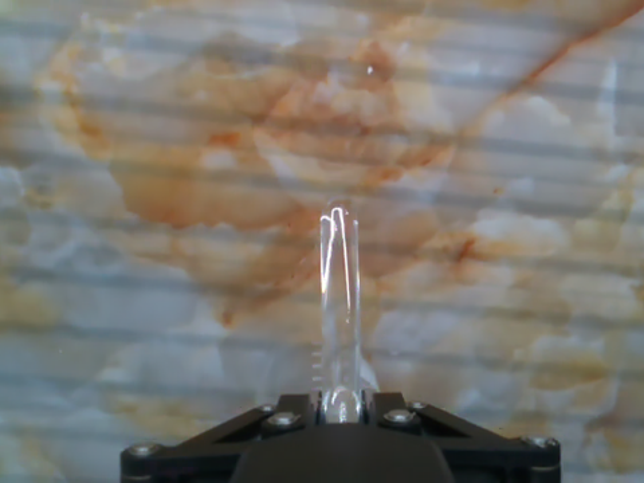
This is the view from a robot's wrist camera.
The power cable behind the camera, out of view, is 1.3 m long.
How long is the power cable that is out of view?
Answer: The power cable is 1.3 m long.
From where the camera stands, is the spot at pixel (140, 417) or the spot at pixel (290, 22) closer?
Answer: spot at pixel (290, 22)
How far away from the viewer does the spot at pixel (495, 121) sit? Measure in cm.
Answer: 39.9
Need depth of the marbled bench at (121, 269) from the camera. Measure in cm.
Answer: 42.3
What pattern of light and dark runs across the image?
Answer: Horizontal dark banding
Work out how far the spot at pixel (239, 44) is from the camera's viewpoint. Measure in cm.
Answer: 38.7
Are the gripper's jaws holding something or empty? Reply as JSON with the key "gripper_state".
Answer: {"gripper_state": "holding something"}
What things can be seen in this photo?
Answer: A clear, narrow transparent object and a black gripper with metal screws are in view against a marble-patterned surface.
